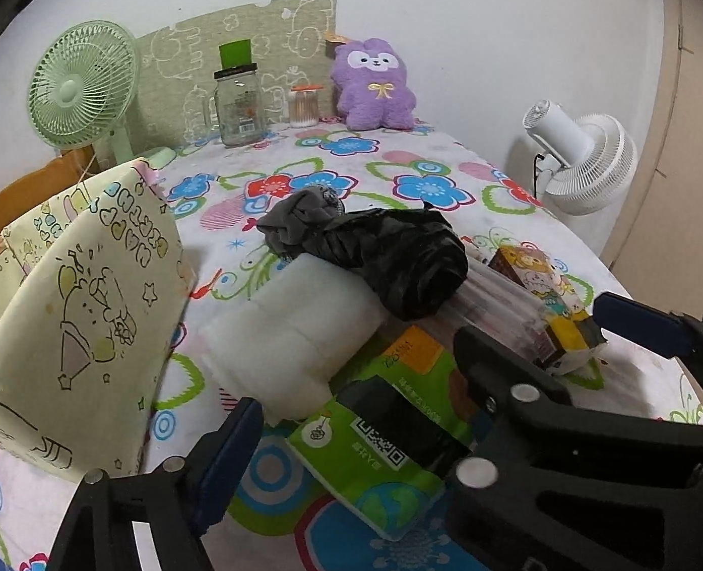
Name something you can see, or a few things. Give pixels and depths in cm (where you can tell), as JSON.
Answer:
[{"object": "grey cloth", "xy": [295, 218], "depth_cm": 18.9}, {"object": "green tissue pack", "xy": [379, 444], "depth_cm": 9.6}, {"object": "pale yellow fabric bin", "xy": [76, 319]}, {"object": "white padded pack", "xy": [293, 338], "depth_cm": 13.1}]

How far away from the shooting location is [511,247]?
16.3 cm

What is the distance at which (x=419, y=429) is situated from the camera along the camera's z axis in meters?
0.100

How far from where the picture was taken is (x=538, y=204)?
28.7cm

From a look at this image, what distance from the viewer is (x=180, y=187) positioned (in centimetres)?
34.9

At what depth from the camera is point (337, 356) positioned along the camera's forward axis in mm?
129

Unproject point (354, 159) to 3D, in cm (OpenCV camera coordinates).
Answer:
(0.2, -15.7, 36.3)

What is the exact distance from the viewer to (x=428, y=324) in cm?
13.5

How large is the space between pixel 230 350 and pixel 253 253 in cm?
10.8

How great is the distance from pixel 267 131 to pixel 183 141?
0.667ft

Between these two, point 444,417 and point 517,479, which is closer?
point 517,479

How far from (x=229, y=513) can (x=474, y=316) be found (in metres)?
0.139

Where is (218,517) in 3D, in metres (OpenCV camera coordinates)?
(-0.038, 0.062, 0.061)

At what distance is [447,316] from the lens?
136 millimetres

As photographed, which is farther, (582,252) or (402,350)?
(582,252)

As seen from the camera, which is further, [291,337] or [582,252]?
[582,252]

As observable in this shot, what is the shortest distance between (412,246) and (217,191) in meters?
0.274

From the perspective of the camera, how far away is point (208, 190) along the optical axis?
1.071 feet
